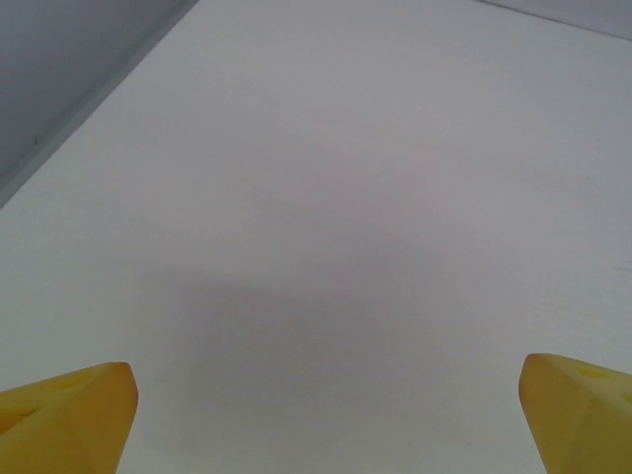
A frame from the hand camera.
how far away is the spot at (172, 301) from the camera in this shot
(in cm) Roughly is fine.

Around 19 cm

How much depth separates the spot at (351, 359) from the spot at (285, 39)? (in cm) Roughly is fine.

Around 13 cm

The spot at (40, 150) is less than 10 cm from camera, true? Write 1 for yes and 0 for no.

0

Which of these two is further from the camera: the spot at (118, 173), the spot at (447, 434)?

The spot at (118, 173)

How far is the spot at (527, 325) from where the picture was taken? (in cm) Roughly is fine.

Around 21 cm

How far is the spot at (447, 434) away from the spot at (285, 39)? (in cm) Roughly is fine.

Around 30 cm

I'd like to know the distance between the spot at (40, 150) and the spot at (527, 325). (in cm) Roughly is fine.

Around 30 cm

